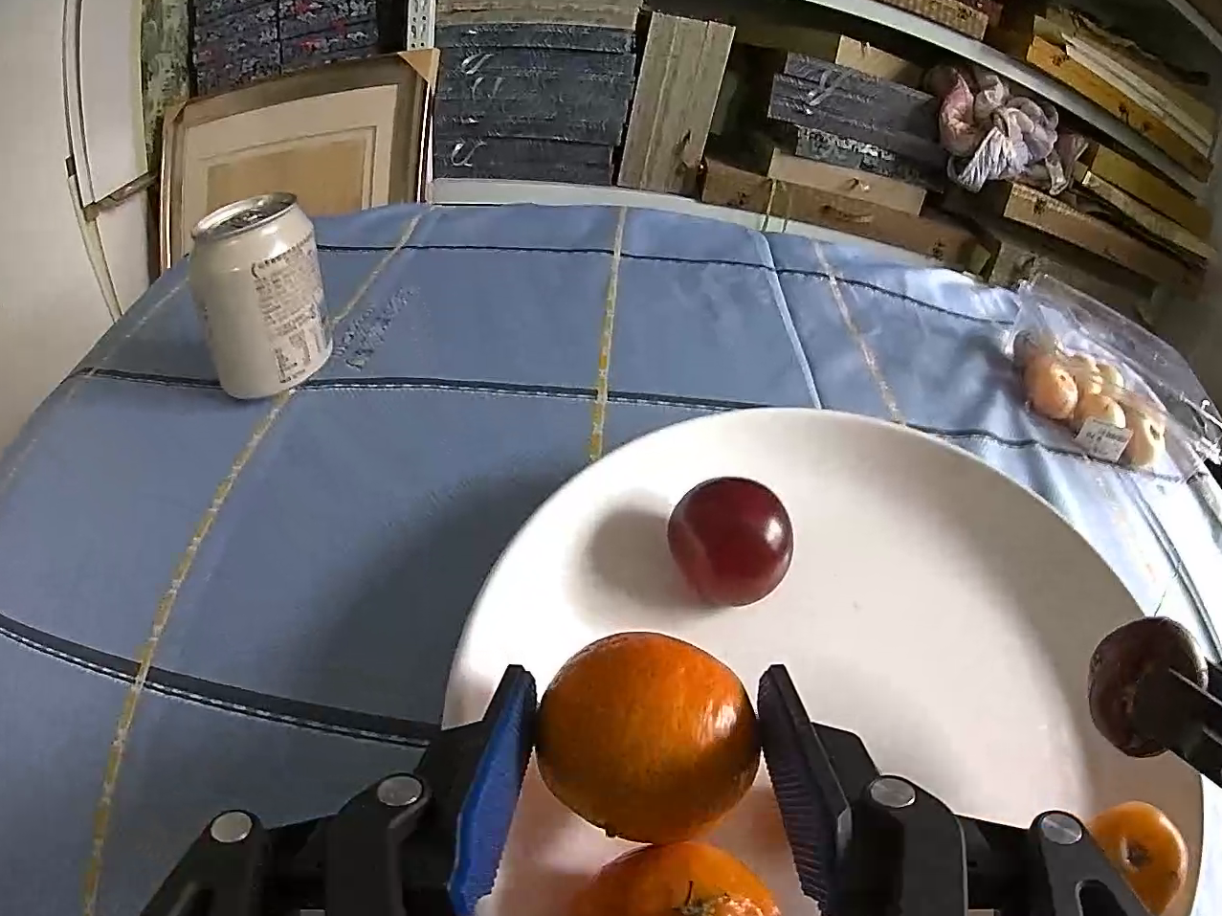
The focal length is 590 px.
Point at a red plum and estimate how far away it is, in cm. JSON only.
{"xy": [730, 538], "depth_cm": 17.1}
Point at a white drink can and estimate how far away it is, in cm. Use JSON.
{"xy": [261, 309], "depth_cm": 20.6}
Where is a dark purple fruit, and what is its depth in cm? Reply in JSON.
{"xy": [1134, 673], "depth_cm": 12.1}
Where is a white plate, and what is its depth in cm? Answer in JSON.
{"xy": [932, 491], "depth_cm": 22.5}
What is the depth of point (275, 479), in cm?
20.9
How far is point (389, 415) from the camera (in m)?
0.242
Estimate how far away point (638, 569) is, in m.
0.187
